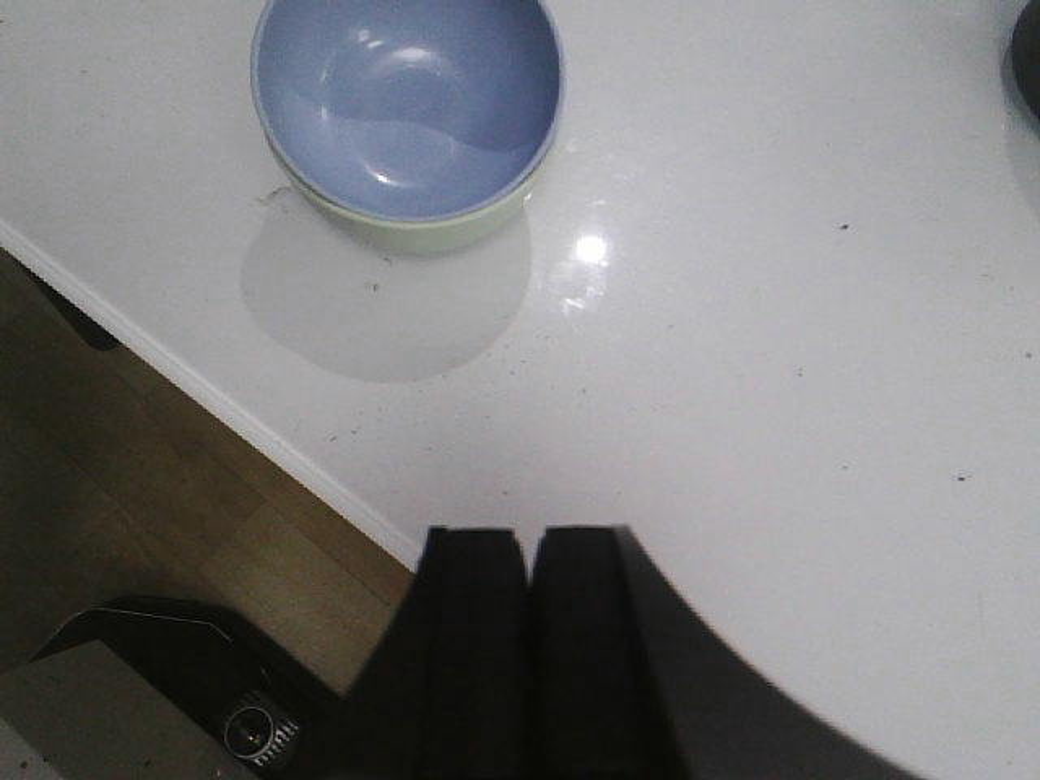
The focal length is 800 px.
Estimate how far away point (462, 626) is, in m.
0.092
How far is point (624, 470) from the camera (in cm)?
36.1
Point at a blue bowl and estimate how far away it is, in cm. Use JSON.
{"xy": [407, 109], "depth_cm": 40.6}
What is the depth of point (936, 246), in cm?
41.9
